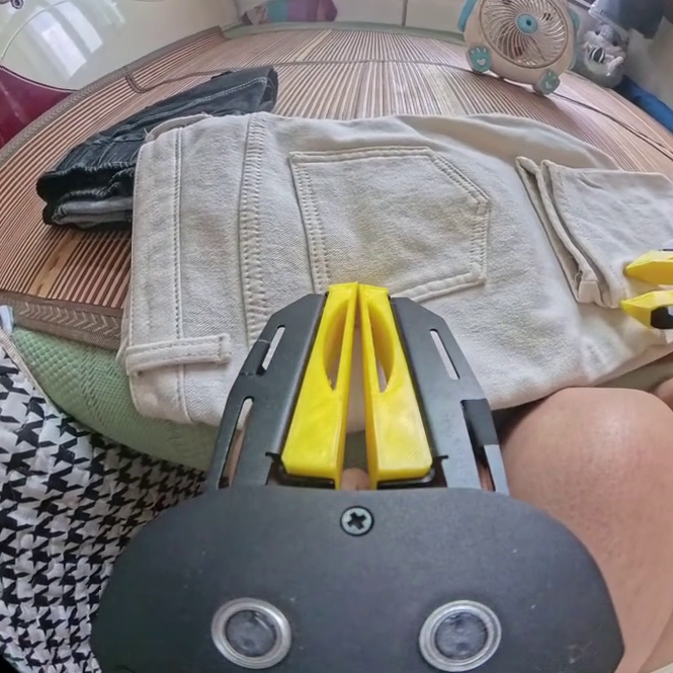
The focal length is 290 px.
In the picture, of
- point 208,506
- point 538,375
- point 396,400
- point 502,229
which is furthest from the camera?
point 502,229

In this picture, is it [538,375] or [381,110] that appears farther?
[381,110]

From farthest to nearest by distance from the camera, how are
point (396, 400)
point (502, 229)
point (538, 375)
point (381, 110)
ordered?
point (381, 110) → point (502, 229) → point (538, 375) → point (396, 400)

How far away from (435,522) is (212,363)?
0.502 feet

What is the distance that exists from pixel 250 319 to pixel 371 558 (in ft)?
0.509

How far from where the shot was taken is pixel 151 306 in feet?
0.562

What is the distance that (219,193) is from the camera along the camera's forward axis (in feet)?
0.640

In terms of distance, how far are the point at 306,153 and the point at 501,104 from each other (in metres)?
0.473

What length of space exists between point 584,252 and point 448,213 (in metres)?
0.136

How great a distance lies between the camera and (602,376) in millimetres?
170

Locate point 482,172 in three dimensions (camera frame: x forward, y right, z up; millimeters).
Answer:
(228, 144, 161)

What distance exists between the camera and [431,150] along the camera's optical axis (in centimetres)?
23.2

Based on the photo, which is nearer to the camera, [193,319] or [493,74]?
[193,319]

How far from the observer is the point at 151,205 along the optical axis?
0.188 metres

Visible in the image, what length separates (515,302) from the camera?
7.37 inches

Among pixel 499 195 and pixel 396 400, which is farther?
pixel 499 195

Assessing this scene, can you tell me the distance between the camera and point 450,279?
0.636 ft

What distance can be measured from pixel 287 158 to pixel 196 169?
8.1cm

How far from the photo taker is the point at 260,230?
0.195 m

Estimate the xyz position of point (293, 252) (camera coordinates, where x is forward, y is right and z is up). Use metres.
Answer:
(0.195, -0.031, 0.059)

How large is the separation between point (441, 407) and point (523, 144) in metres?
0.355

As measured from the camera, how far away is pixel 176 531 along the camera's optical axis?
48mm

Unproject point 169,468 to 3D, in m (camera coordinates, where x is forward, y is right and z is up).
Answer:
(0.354, -0.242, -0.194)
